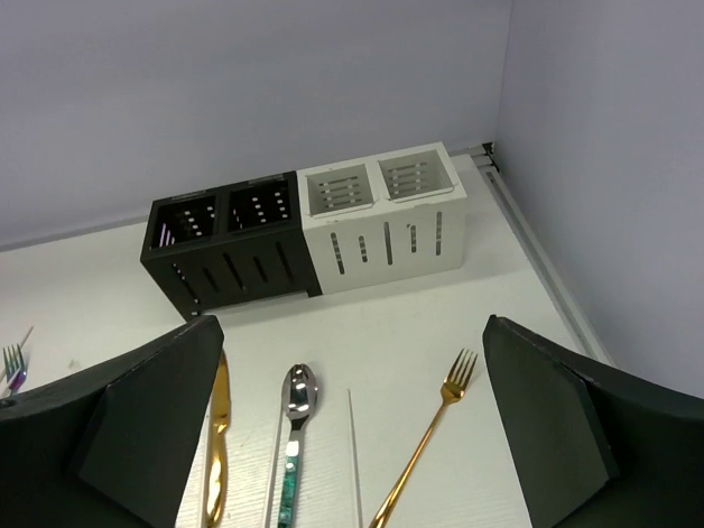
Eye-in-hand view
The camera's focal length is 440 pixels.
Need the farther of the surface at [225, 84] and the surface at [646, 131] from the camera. the surface at [225, 84]
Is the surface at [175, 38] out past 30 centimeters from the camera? yes
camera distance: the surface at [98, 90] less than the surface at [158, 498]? no
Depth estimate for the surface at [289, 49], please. ~60.5 centimeters
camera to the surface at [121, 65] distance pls ~58.6 centimeters
